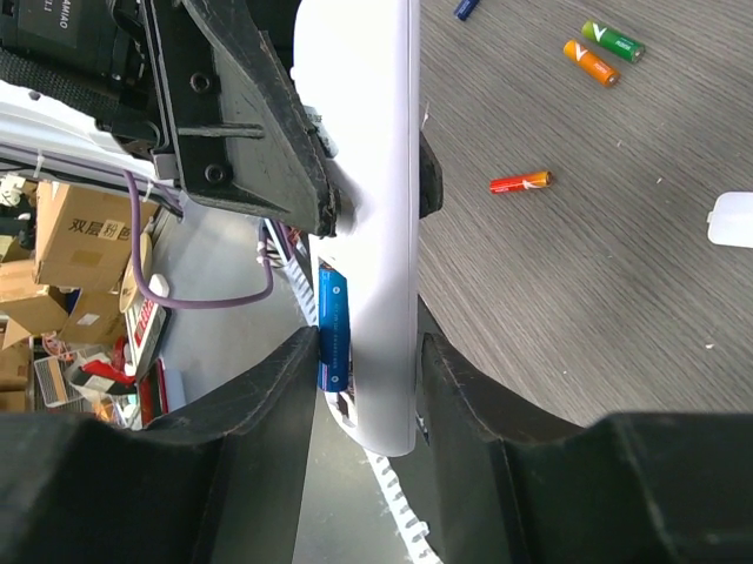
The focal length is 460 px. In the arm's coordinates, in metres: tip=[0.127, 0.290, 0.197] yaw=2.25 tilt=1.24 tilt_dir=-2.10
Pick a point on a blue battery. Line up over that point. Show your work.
Blue battery: at (333, 284)
Where the gripper would land: (369, 337)
Gap right in the image ≈ 0.005 m (measured parallel to the ground, though from here the point appears left of the landing spot)
Gap up in the image ≈ 0.013 m
Image right, in the arm's axes = (cos(yaw), sin(yaw)) = (cos(2.25), sin(2.25)) = (-0.628, 0.778)
Image up, in the arm's axes = (-sin(yaw), cos(yaw)) = (-0.778, -0.628)
Move = gap right * image right + gap up * image up = 0.005 * (-0.628, 0.778) + 0.013 * (-0.778, -0.628) = (-0.013, -0.004) m
Target = tip + move = (0.127, 0.290) + (-0.013, -0.004) = (0.114, 0.286) m
Distance to move = sqrt((-0.013)^2 + (-0.004)^2) = 0.014 m
Already lined up (within 0.02 m)? 0.014 < 0.02, so yes
